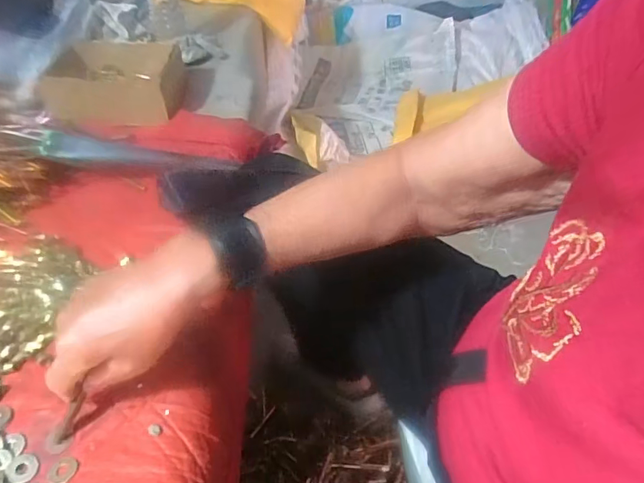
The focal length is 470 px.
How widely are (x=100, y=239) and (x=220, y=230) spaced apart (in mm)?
280

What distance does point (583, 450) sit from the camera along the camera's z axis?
0.242m

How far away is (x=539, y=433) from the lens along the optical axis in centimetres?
27.3

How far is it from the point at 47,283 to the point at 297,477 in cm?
39.2

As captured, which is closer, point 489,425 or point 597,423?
point 597,423

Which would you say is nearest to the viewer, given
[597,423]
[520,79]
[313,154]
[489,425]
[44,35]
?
[597,423]

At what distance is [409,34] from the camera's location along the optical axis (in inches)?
63.72

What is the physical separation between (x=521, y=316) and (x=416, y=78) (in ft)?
4.721

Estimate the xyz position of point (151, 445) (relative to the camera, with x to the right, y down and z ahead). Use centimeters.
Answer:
(-13.3, 16.0, 35.8)

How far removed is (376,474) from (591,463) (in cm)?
47.3

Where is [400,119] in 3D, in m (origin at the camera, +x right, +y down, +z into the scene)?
(0.216, -0.335, 1.327)

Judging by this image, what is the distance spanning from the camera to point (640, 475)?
0.214 m

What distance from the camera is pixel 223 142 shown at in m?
0.669

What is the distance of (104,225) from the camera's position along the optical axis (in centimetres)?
55.4

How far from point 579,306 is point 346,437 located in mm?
587

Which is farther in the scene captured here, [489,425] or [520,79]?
[489,425]

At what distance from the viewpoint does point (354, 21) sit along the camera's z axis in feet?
5.855

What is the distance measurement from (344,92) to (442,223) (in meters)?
1.324

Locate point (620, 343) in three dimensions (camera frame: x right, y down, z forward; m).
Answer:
(0.146, 0.050, 0.229)

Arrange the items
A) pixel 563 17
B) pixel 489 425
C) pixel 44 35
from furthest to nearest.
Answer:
pixel 563 17 → pixel 44 35 → pixel 489 425

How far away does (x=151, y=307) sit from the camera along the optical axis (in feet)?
1.019

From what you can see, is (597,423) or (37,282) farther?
(37,282)

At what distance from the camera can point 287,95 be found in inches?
51.51
